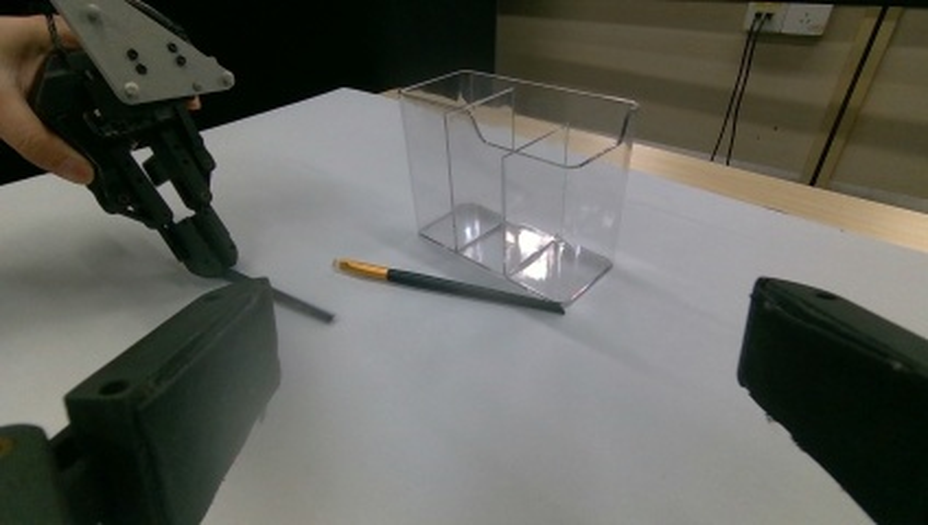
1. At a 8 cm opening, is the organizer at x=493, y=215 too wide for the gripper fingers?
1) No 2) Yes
2)
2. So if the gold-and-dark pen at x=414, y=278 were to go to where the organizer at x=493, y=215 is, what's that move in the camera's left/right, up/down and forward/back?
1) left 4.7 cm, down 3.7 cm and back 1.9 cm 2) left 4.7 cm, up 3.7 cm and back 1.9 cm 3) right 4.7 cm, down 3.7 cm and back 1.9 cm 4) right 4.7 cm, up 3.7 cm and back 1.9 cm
4)
